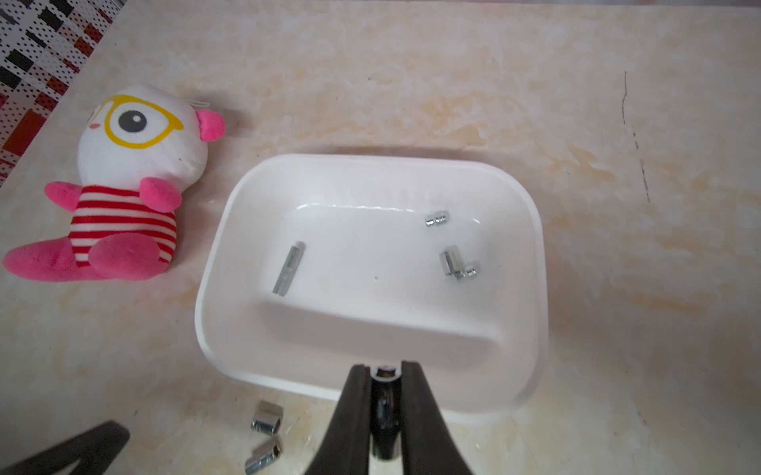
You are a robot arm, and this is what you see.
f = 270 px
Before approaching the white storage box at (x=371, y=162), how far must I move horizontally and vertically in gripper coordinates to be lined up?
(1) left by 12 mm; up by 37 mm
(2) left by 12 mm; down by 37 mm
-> 1
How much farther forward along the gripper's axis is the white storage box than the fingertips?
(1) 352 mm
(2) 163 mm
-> 2
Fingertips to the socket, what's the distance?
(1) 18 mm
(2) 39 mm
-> 1
